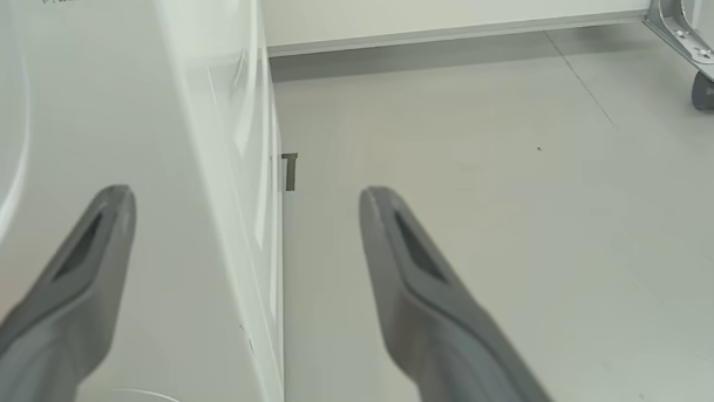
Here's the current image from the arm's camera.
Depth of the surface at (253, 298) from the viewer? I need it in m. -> 0.383 m
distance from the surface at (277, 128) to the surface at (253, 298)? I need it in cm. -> 50.5 cm
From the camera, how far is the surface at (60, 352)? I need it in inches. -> 2.7 in
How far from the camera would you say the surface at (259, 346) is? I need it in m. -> 0.392 m
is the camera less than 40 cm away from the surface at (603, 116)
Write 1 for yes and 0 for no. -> 0
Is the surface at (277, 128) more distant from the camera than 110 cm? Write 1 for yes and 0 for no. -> 0
